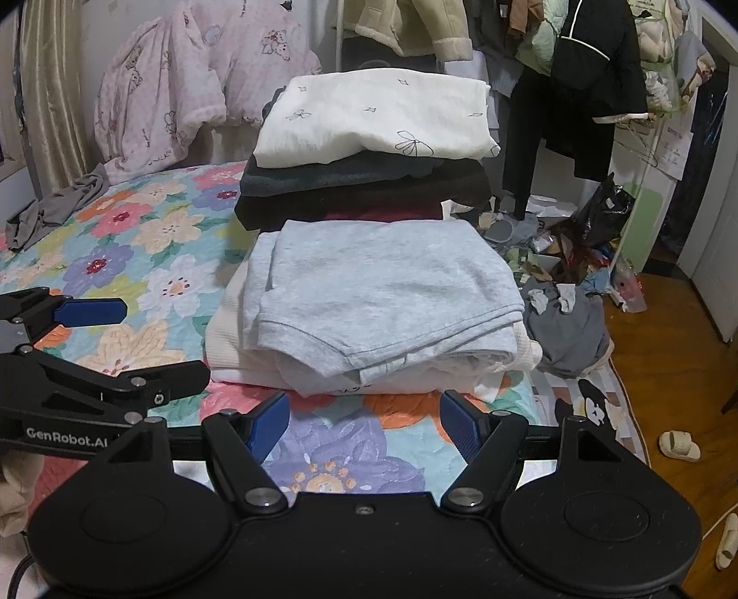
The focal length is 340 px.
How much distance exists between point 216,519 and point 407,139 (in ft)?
1.064

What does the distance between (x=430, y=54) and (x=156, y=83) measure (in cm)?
88.7

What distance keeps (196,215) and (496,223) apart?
1.128 meters

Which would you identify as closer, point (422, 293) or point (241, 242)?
point (422, 293)

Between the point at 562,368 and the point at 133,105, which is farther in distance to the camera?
the point at 562,368

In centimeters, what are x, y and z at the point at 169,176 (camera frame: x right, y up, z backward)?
(-54.8, 40.9, -79.9)

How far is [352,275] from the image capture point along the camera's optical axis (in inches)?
9.61

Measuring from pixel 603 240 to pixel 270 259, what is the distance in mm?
1700

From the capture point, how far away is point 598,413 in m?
0.932

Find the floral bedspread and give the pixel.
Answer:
[152, 258]

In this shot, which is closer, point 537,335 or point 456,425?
point 456,425

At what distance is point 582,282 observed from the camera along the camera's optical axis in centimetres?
139.5

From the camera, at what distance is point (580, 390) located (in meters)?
1.020

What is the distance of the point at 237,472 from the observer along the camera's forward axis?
2.48 inches

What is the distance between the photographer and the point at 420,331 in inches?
8.24

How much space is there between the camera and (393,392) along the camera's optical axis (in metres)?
0.288

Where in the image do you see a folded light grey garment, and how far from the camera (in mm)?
(383, 295), 230 mm

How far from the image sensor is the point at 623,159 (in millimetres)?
1112

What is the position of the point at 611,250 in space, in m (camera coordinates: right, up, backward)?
(1.272, 0.359, -1.393)
